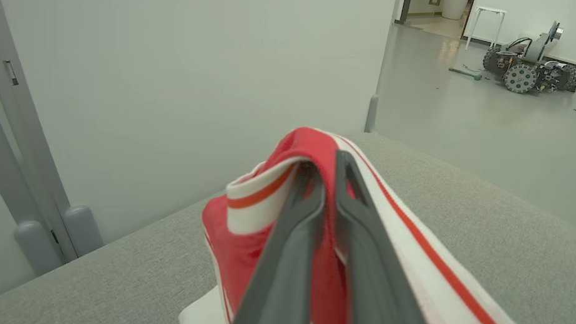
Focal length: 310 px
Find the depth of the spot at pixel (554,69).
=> 210.1 centimetres.
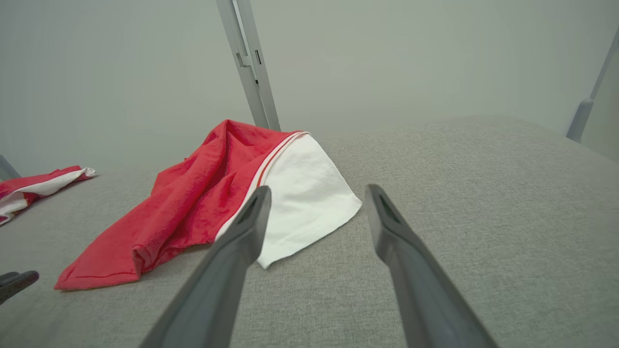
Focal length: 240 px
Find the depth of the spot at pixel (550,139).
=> 32.2 centimetres.
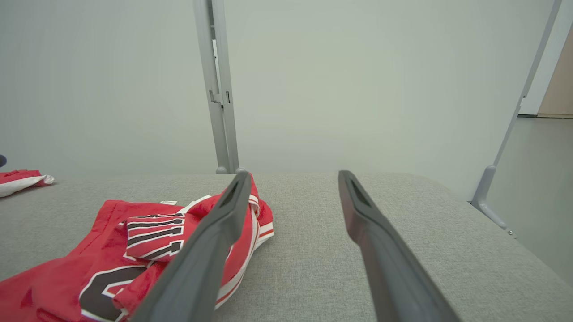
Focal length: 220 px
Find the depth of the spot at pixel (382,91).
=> 68.6 centimetres.
